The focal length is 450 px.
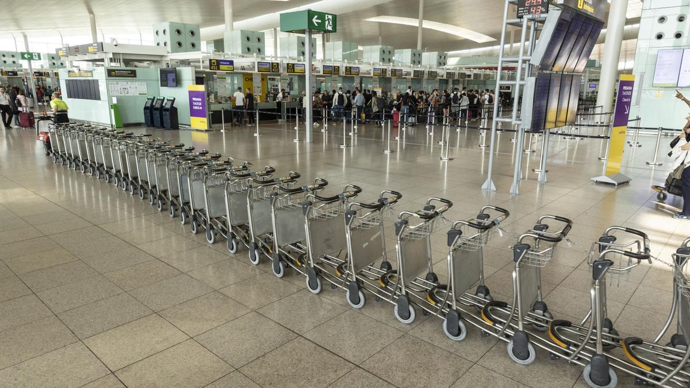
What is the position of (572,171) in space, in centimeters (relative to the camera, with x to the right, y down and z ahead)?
(539, -55, 1056)

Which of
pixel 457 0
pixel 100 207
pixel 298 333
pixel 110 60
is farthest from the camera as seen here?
pixel 457 0

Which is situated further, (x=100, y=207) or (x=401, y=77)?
(x=401, y=77)

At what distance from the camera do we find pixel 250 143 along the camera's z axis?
14.7 m

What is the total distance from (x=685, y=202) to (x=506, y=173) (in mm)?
3686

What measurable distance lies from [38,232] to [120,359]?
3738mm

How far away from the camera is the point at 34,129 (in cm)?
1867

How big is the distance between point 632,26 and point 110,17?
46024 millimetres

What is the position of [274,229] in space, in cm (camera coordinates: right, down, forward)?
(-71, 35, 448)

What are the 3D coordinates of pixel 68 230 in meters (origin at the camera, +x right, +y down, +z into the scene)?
(-3.69, 0.49, 5.93)

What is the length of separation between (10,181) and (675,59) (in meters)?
21.0

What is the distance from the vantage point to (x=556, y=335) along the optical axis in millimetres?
3141

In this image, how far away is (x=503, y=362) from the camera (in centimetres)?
312

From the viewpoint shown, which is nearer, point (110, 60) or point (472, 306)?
point (472, 306)

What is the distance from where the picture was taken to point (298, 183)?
338 inches

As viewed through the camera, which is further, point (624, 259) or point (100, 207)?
point (100, 207)

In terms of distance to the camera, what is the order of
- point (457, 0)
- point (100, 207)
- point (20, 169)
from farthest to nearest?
1. point (457, 0)
2. point (20, 169)
3. point (100, 207)

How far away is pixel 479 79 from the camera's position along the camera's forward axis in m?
35.3

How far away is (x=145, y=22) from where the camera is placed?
3800cm

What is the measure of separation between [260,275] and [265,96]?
2066 centimetres

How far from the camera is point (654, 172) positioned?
10.5 metres

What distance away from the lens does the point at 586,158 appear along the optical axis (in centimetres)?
1249

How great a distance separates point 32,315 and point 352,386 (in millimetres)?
2822
